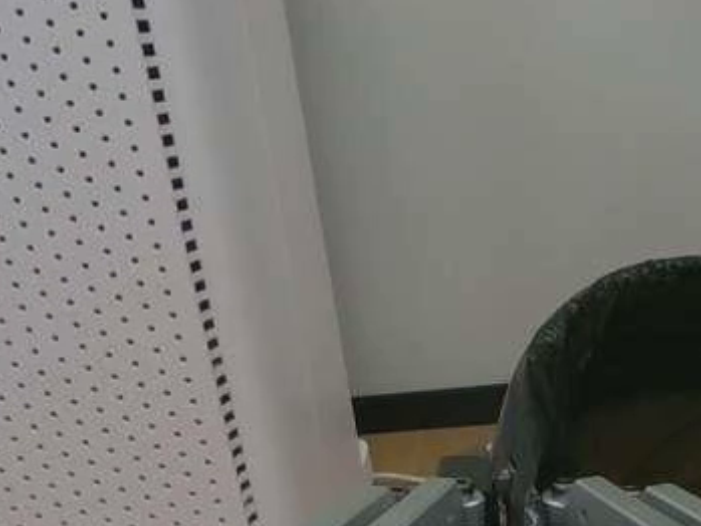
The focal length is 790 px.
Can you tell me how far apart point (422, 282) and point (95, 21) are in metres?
0.66

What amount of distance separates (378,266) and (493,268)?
15.8 centimetres

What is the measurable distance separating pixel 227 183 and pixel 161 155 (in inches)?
1.93

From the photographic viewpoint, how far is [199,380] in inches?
22.33

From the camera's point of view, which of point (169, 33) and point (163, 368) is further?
point (163, 368)

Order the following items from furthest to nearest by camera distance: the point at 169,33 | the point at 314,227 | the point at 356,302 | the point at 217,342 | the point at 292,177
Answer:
the point at 356,302
the point at 314,227
the point at 292,177
the point at 217,342
the point at 169,33

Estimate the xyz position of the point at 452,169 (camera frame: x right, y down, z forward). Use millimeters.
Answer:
(137, -122, 1041)

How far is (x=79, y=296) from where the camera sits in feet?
1.85

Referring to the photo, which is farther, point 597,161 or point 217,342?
point 597,161

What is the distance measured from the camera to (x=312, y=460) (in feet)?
2.19

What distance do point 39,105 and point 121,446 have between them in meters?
0.24

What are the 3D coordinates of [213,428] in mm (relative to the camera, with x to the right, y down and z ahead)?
(-95, 119, 576)

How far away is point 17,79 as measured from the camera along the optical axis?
52.9cm

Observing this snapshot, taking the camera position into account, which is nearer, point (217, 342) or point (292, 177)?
point (217, 342)

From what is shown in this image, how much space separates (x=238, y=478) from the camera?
0.59 m

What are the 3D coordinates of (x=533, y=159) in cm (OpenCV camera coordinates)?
(24.0, -13.5, 101.8)

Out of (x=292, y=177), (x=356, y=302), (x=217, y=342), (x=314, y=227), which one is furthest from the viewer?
(x=356, y=302)

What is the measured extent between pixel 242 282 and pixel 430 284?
1.817ft

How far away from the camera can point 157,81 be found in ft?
1.71

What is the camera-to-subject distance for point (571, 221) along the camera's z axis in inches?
40.54

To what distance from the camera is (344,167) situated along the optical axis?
106.7cm

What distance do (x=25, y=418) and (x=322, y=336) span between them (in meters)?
0.27

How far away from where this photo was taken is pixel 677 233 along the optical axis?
3.302 feet
